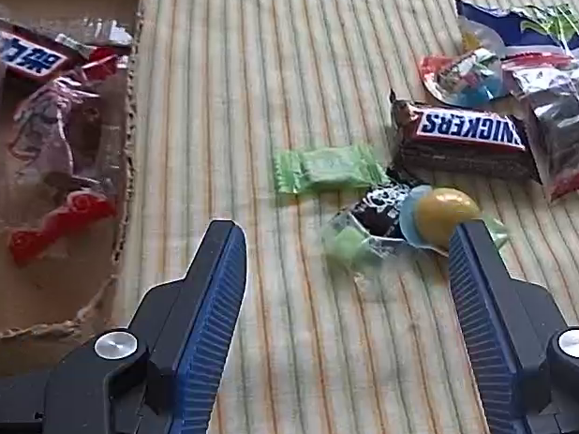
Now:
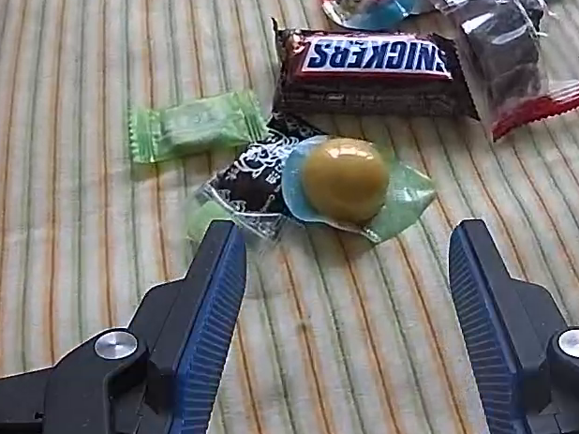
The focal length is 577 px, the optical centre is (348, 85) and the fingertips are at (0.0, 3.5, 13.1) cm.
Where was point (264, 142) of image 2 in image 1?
[385, 186]
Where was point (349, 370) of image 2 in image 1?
[446, 362]
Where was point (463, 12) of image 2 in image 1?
[535, 99]
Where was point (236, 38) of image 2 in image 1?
[356, 102]
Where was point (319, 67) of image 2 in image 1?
[430, 133]
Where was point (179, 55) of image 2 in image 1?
[310, 110]
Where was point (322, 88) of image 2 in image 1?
[430, 149]
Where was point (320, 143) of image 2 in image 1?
[428, 191]
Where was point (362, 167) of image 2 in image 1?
[462, 210]
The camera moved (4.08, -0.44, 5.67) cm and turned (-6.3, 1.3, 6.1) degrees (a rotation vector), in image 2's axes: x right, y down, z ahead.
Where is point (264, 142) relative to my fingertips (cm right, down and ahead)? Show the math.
Same point in image 1: (385, 186)
Lens distortion: small
Corrected for the turn = (385, 186) rotated by (6.3, -1.3, -6.1) degrees = (379, 118)
Disparity in x = 379 - 264 = 115 px
Pixels from centre = 379 - 348 = 31 px
Depth = (focal length × move right - pixels from centre × move ahead) / disparity = (577 × 4.08 - 31 × 5.67) / 115 = (2354.16 - 175.77) / 115 = 2178.39 / 115 = 18.9 cm
Right of the camera = (x - centre x) × depth / focal length = (264 - 348) × 18.9 / 577 = -2.8 cm
Down from the camera = (y - centre y) × depth / focal length = (142 - 85) × 18.9 / 577 = 1.9 cm
From the fingertips = (right, down, depth) - fingertips = (-2.8, 1.9, 18.9) - (0.0, 3.5, 13.1) = (-2.8, -1.6, 5.8) cm
Between the fingers? no
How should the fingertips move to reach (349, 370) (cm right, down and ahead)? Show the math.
Same point in image 1: (446, 362)
Lens distortion: too large to triangulate
Depth ≈ 14.9 cm
Right of the camera ≈ 0.0 cm
Down from the camera ≈ 8.0 cm
From the fingertips = (right, down, depth) - fingertips = (0.0, 8.0, 14.9) - (0.0, 3.5, 13.1) = (0.0, 4.5, 1.8) cm
Between the fingers? no
